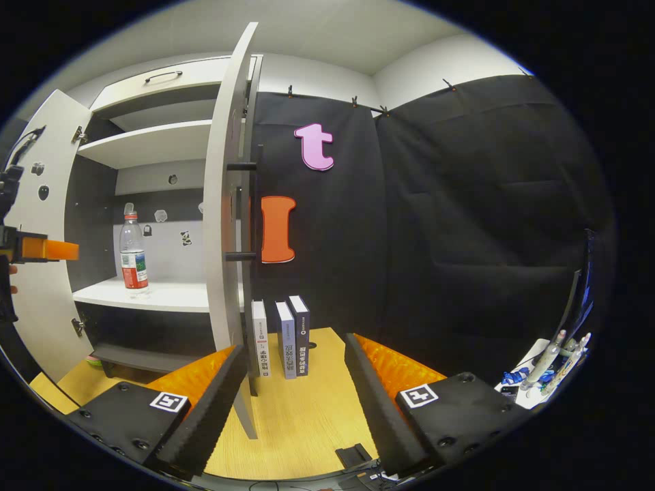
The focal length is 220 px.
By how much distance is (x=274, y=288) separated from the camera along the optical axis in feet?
3.078

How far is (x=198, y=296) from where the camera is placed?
0.444 meters

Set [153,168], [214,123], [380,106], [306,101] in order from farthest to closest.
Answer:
1. [380,106]
2. [306,101]
3. [153,168]
4. [214,123]

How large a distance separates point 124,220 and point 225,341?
73.8cm

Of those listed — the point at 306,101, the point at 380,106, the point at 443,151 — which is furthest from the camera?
the point at 380,106

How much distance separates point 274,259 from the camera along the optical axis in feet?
3.056

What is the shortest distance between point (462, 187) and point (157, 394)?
1.014 metres

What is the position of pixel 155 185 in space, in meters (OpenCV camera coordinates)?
(-0.586, -0.249, 0.559)

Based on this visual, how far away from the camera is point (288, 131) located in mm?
908

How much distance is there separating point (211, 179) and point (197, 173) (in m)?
0.614

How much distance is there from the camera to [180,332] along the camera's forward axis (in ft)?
1.848

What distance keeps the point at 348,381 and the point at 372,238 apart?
73.7 cm

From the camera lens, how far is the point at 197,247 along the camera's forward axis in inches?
25.08

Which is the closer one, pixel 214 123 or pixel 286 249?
pixel 214 123

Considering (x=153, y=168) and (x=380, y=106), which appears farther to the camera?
(x=380, y=106)

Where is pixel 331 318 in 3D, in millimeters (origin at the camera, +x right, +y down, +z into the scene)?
(32, 411, 1037)

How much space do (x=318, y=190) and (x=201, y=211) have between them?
53.5 centimetres

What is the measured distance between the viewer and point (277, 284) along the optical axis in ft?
3.090

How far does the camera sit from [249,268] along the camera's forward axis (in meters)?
0.412

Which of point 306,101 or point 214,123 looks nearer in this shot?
point 214,123

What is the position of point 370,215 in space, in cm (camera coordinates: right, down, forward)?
(21.4, -16.9, 105.7)

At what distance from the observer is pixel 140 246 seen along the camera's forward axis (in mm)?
353

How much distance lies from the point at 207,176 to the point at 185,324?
0.746 m
